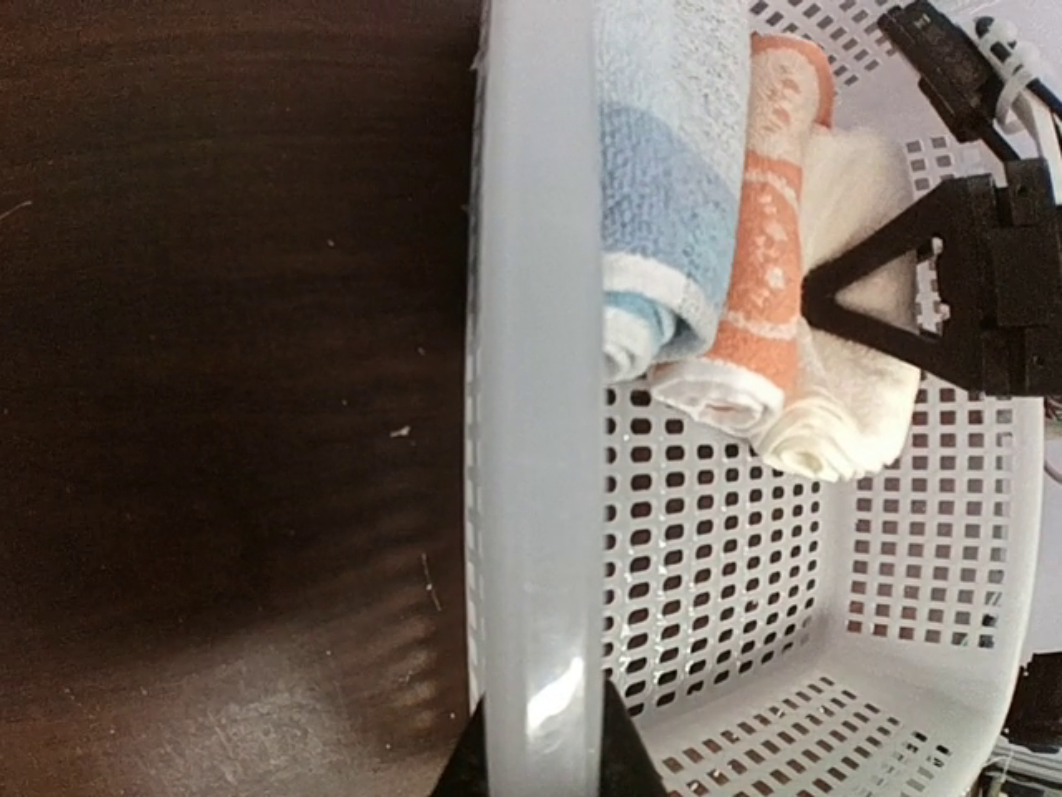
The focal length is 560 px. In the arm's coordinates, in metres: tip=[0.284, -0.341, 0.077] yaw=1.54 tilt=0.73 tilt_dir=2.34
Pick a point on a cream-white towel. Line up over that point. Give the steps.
Cream-white towel: at (842, 427)
Going straight down, the gripper lands at: (423, 614)
Gap right in the image ≈ 0.125 m
Gap up in the image ≈ 0.056 m
Image right, in the arm's axes = (cos(yaw), sin(yaw)) = (cos(1.54), sin(1.54)) = (0.031, 1.000)
Image up, in the arm's axes = (-sin(yaw), cos(yaw)) = (-1.000, 0.031)
Move = gap right · image right + gap up · image up = 0.125 · (0.031, 1.000) + 0.056 · (-1.000, 0.031) = (-0.052, 0.127) m
Target = tip + move = (0.284, -0.341) + (-0.052, 0.127) = (0.232, -0.214) m
Length of the move = √((-0.052)² + 0.127²) = 0.137 m
Lined up already (within 0.02 m)? 0.137 ≥ 0.02, so no
